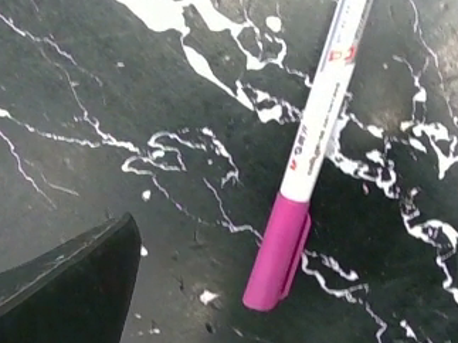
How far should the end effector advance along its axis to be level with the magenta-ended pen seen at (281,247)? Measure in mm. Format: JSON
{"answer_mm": 15}
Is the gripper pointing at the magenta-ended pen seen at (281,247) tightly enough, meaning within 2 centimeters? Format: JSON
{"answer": false}
